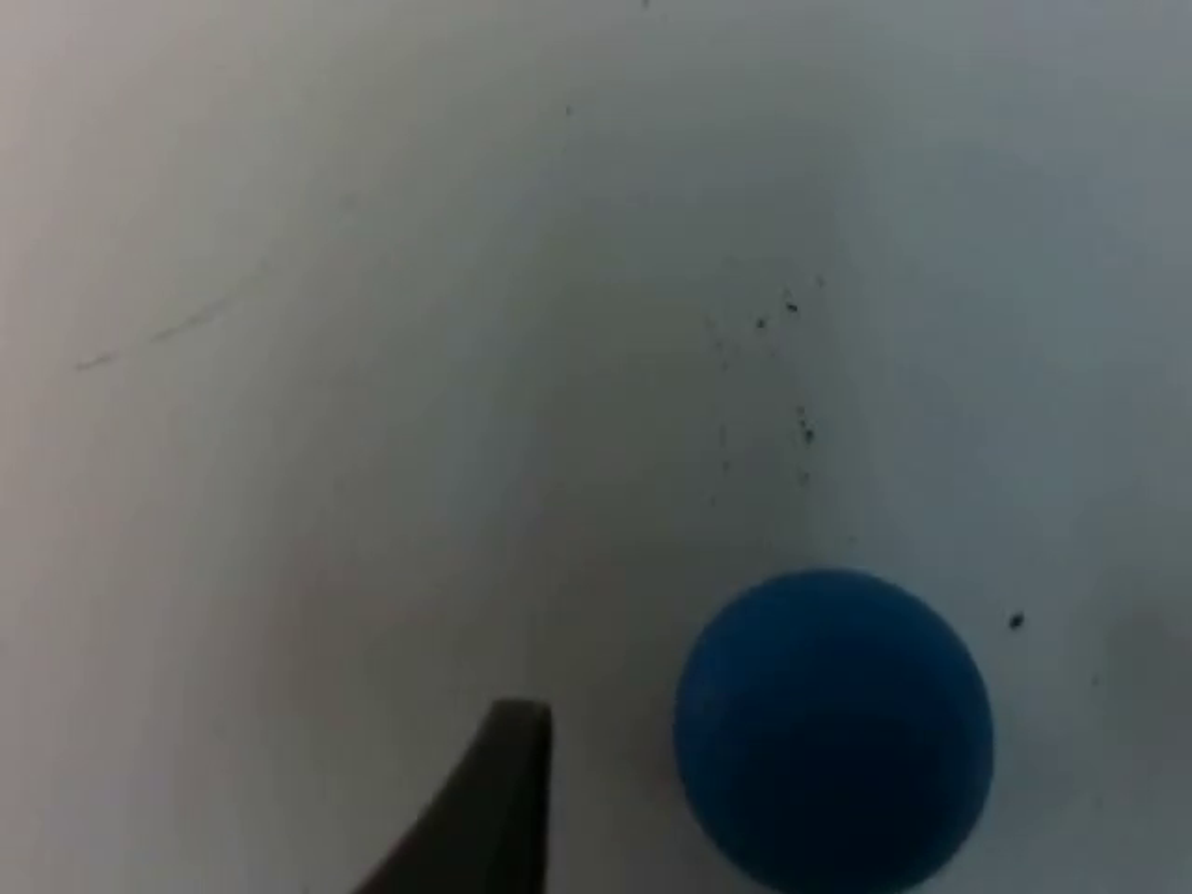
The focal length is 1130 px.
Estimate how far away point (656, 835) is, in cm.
17.7
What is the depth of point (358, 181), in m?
0.190
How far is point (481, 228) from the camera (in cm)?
18.9
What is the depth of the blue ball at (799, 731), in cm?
14.7
